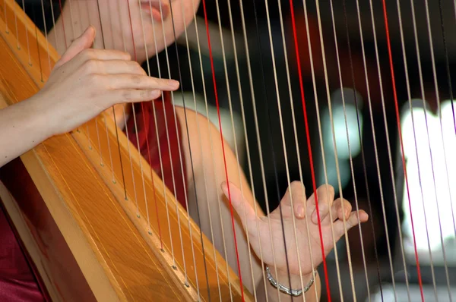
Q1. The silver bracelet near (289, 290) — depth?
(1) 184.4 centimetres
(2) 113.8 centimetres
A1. 2

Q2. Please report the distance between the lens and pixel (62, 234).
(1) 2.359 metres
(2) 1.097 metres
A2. 2

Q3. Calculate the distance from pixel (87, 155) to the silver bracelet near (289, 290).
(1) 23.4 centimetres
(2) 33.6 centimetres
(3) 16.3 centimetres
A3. 2

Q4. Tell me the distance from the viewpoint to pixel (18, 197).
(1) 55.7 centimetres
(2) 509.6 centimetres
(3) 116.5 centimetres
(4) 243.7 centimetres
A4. 3

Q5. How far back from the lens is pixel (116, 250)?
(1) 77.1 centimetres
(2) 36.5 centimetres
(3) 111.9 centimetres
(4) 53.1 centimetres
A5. 3

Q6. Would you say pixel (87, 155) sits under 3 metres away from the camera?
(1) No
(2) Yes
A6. 2

